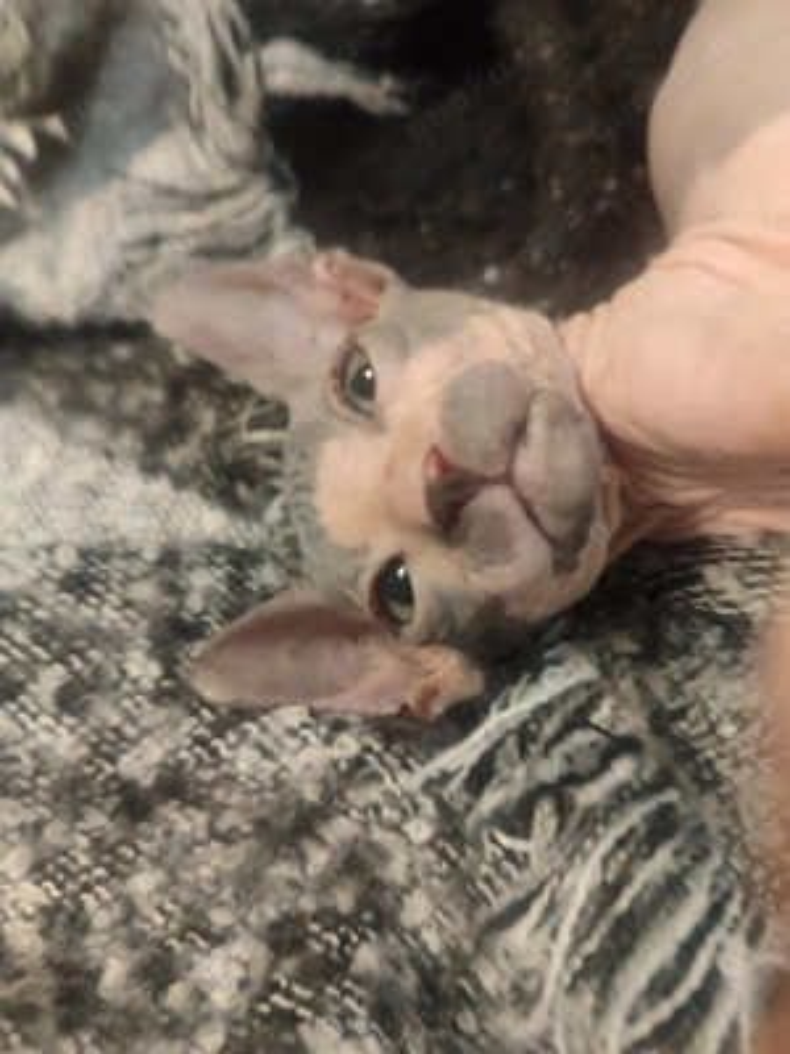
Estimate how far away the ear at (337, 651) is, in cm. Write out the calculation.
Edge pixels: (195, 655), (483, 675)
Real size ≈ 8.2 cm
Apparent size = √((483 - 195)² + (675 - 655)²) = 289 px
Focal length ≈ 760 px
Depth = focal length · real size / apparent size = 760 · 8.2 / 289 = 21.6 cm
